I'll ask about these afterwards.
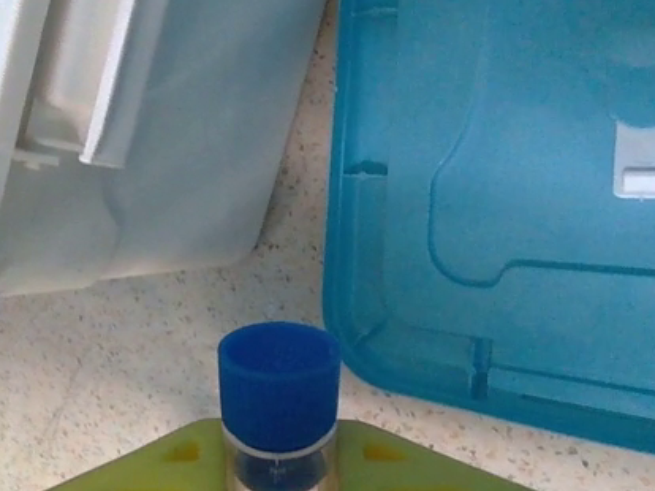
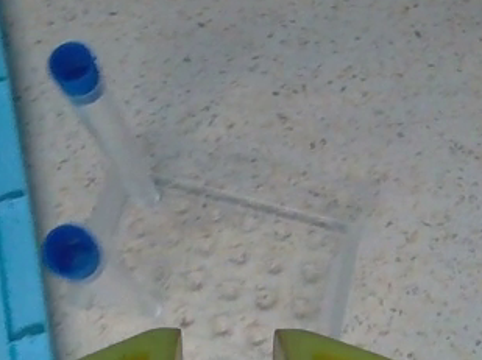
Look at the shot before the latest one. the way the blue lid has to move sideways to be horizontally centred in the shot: left.
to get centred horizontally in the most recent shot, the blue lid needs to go right.
